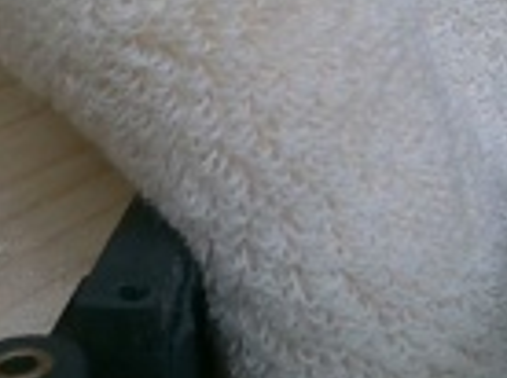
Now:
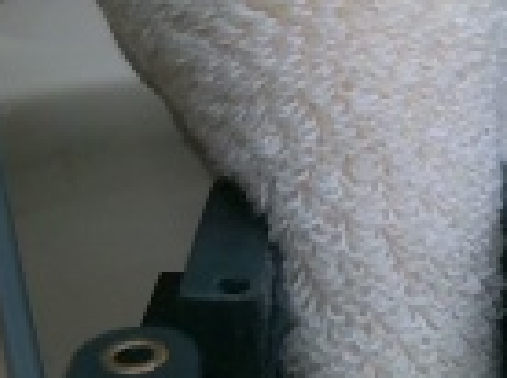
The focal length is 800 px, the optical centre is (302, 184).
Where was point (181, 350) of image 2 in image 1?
on the gripper
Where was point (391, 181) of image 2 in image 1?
moved
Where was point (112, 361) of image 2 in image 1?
on the gripper
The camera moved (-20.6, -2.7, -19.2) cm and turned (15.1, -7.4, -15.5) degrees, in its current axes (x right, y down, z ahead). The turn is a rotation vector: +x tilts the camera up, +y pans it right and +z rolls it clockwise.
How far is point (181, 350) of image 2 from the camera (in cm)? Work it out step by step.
Match in image 1: it moves with the camera, so can't triangulate
Estimated depth ~ 7.0 cm
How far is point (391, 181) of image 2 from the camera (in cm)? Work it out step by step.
Match in image 1: it moved, so can't triangulate
Estimated depth ~ 8.7 cm
